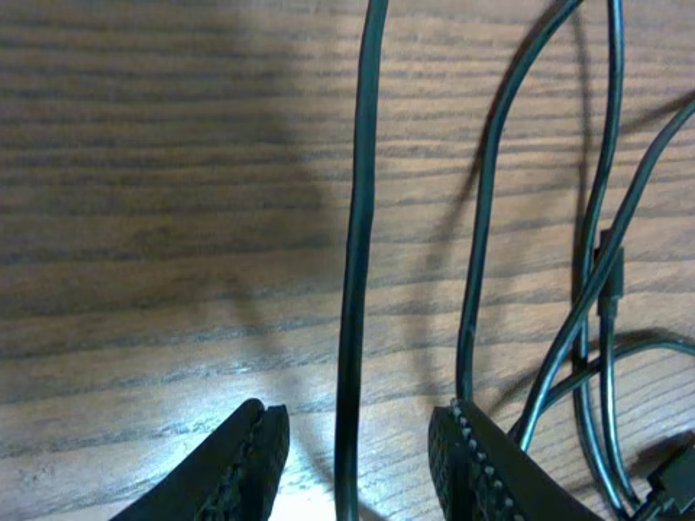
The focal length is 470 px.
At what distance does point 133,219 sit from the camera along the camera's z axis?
0.12 metres

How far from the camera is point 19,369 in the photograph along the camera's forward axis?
11.1 centimetres

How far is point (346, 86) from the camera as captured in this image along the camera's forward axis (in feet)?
0.45

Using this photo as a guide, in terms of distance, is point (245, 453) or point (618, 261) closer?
point (245, 453)

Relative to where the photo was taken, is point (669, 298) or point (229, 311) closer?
point (229, 311)

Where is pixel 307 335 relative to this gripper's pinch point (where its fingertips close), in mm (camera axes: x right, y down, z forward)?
(-13, -12, 41)

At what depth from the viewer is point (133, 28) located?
0.12 meters

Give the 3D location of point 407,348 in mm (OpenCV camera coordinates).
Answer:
(19, 27, 147)

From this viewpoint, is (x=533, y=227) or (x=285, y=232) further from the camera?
(x=533, y=227)

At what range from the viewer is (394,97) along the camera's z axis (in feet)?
0.47

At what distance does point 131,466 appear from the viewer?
120mm

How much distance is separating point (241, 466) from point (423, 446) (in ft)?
0.29

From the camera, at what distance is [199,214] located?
0.408 feet

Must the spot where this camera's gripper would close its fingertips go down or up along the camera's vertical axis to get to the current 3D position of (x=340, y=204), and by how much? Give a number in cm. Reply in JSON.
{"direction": "up", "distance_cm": 5.0}

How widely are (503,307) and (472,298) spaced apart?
16 mm

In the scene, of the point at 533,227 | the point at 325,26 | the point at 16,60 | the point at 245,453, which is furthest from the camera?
the point at 533,227

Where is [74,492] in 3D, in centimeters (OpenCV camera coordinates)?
(-6.7, 5.7, 11.6)

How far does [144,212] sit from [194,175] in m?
0.02

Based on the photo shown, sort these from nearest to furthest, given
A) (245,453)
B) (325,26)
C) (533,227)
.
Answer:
(245,453) → (325,26) → (533,227)

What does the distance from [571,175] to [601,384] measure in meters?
0.08

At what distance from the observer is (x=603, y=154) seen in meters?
0.17

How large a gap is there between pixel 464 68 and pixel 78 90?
0.11m

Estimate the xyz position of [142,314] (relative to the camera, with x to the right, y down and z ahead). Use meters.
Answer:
(-0.052, 0.014, 0.120)

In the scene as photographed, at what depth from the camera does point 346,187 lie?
0.455 feet

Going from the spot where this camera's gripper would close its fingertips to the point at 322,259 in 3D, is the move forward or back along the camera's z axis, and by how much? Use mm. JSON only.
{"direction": "forward", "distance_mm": 41}

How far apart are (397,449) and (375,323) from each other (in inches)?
1.61

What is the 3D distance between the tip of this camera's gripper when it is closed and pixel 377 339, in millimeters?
50
